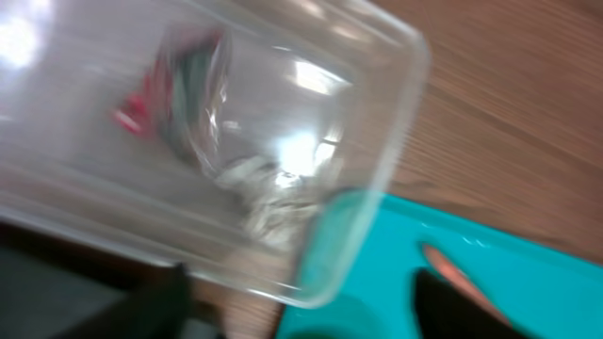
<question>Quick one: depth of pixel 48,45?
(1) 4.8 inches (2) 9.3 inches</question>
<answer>2</answer>
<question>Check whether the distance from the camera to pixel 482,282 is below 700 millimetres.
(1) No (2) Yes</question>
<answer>2</answer>
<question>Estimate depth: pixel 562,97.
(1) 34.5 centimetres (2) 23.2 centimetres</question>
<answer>1</answer>
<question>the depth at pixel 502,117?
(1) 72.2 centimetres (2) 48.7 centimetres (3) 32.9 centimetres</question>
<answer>3</answer>
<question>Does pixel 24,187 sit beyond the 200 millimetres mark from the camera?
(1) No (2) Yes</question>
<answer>2</answer>
